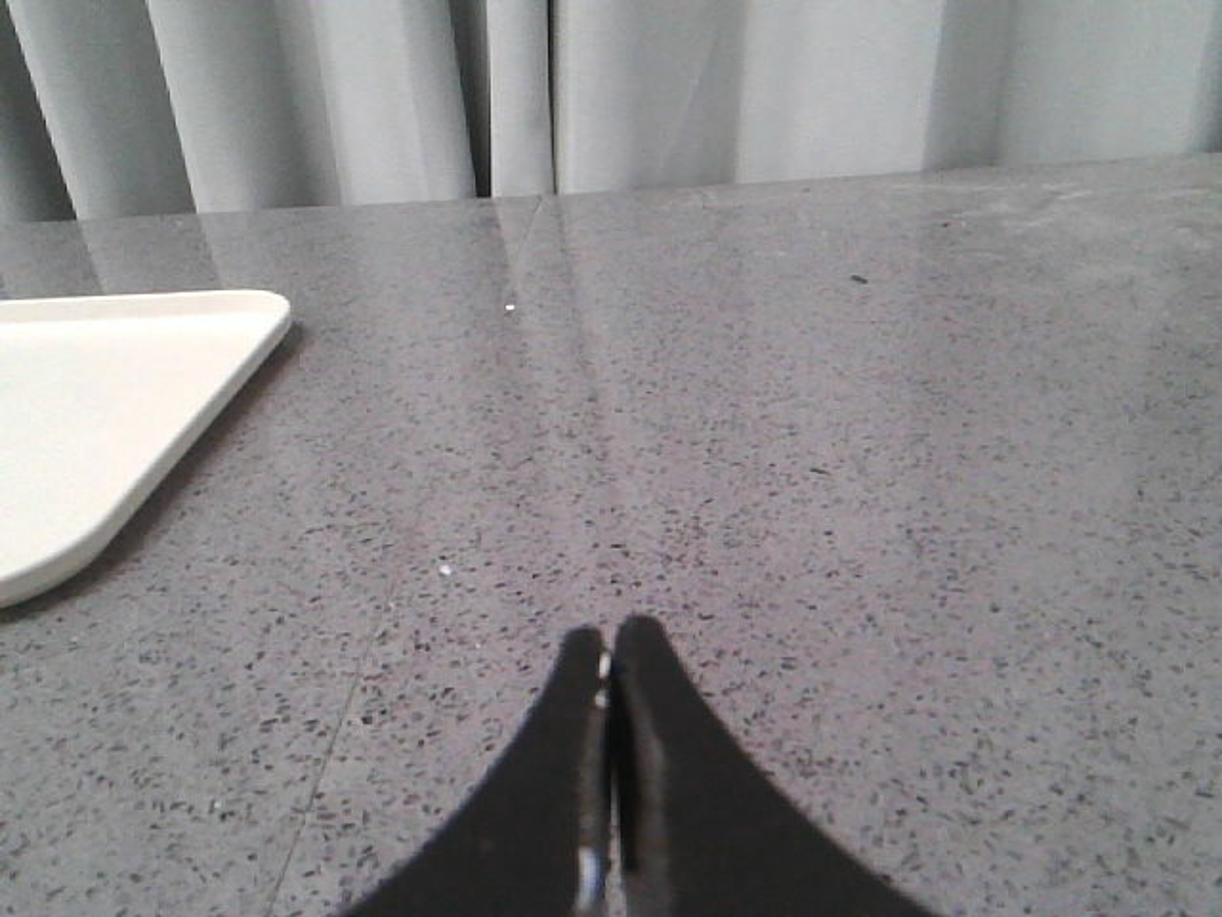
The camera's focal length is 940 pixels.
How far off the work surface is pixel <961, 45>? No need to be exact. 7 cm.
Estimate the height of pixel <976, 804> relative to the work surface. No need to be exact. 0 cm.
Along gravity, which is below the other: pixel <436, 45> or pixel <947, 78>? Pixel <947, 78>.
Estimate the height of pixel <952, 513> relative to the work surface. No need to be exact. 0 cm.
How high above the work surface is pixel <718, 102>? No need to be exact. 4 cm.
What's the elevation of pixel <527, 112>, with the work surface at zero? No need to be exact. 5 cm.
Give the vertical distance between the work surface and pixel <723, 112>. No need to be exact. 4 cm.
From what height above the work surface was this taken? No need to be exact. 15 cm.
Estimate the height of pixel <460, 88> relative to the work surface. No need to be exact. 6 cm.
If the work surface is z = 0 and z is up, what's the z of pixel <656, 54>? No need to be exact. 8 cm.
